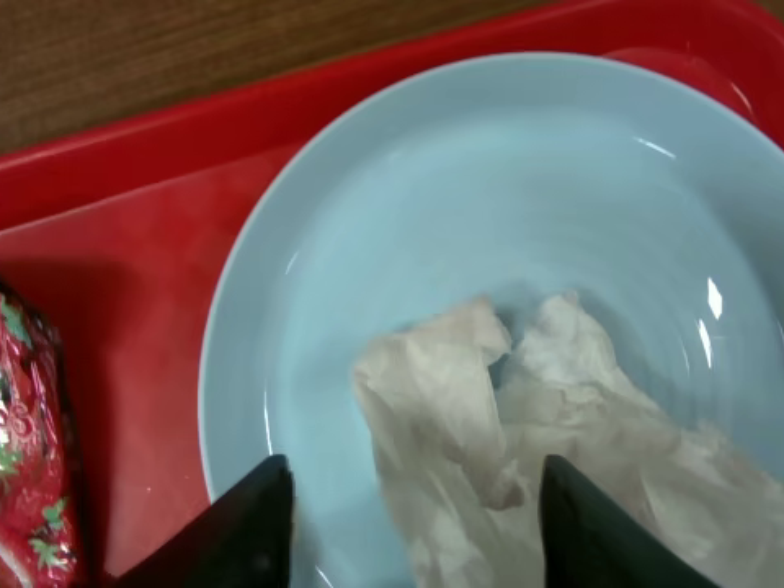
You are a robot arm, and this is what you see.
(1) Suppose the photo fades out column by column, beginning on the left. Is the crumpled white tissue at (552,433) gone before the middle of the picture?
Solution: no
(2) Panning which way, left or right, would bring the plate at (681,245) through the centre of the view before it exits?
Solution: right
